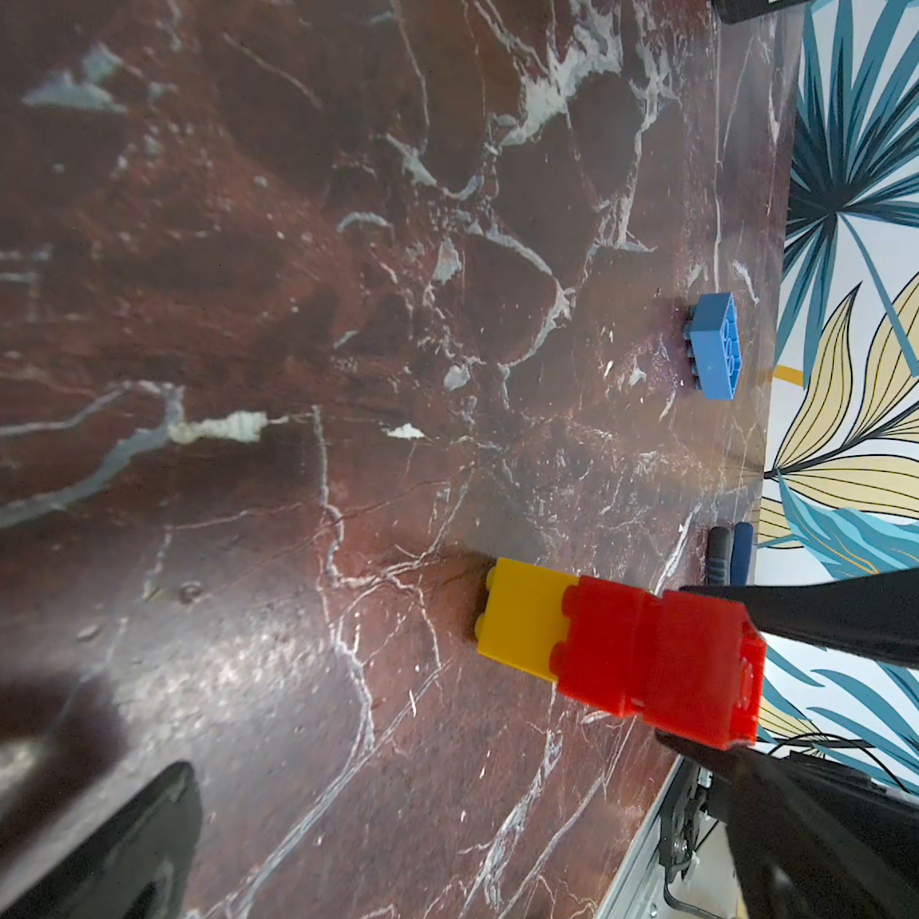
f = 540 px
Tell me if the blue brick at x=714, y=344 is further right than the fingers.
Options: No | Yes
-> Yes
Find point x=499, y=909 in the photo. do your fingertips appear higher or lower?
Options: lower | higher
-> higher
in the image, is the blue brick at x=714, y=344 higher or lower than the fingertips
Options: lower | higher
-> higher
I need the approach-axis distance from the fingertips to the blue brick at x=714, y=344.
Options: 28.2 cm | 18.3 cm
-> 28.2 cm
